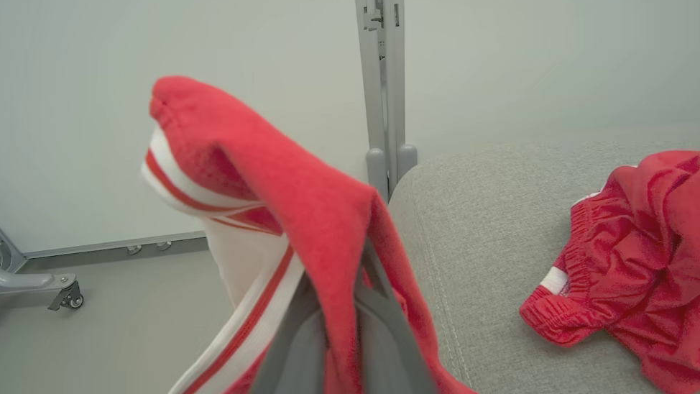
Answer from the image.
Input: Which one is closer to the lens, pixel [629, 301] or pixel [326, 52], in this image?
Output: Pixel [629, 301]
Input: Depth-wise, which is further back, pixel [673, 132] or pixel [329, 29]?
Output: Pixel [329, 29]
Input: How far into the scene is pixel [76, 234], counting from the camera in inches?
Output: 33.0 inches
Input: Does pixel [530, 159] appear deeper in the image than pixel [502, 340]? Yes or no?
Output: Yes
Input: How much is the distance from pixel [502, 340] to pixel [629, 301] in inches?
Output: 3.2 inches
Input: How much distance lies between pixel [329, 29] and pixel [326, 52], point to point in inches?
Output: 1.5 inches
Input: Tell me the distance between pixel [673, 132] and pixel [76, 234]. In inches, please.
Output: 45.7 inches
